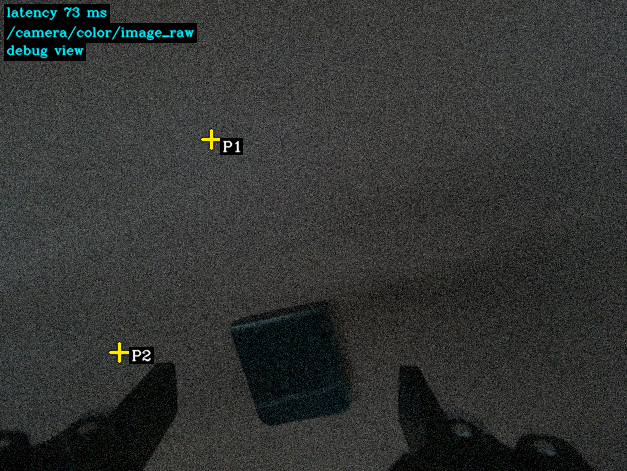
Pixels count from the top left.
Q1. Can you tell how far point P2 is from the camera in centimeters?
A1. Estimated at 30.4 cm.

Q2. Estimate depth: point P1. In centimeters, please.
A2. 26.7 cm, roughly.

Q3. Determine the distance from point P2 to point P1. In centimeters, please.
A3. Approximately 18.7 cm.

